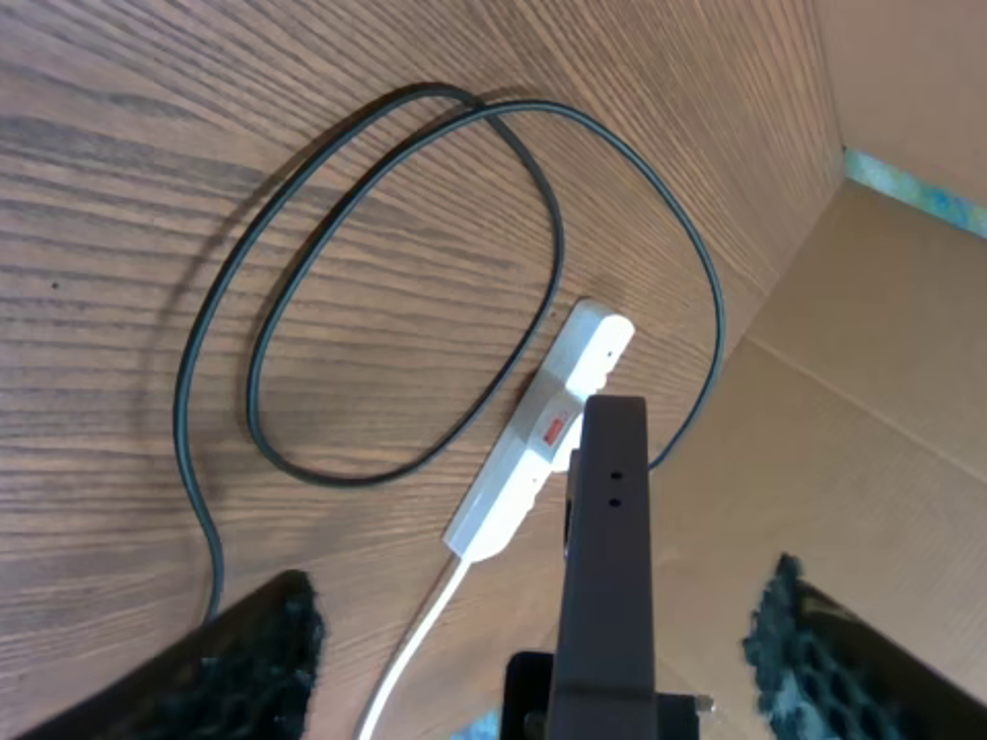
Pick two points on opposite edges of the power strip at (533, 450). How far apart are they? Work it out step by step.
Physical size ~ 20.9 cm
Edge pixels: (469, 562), (613, 313)
Size in pixels = sqrt((613 - 469)**2 + (562 - 313)**2) = 288 px
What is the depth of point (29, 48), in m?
0.164
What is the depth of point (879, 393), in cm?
71.1
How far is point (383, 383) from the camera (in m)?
0.340
